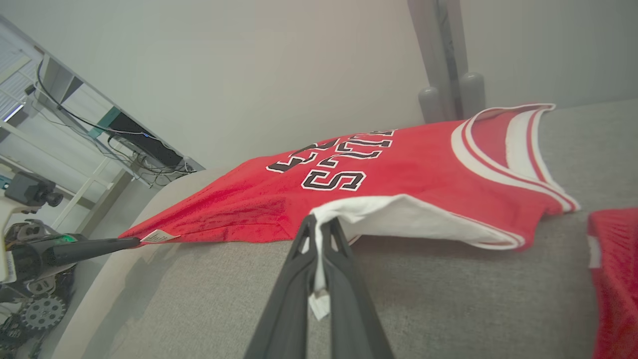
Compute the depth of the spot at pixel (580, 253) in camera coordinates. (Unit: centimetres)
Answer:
15 cm
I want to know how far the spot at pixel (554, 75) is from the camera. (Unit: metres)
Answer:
0.38 m
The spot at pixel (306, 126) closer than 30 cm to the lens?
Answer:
no
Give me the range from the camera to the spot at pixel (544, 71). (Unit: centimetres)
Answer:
38 cm
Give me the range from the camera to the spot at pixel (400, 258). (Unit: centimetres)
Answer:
20 cm
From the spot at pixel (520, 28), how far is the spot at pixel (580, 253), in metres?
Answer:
0.35 m
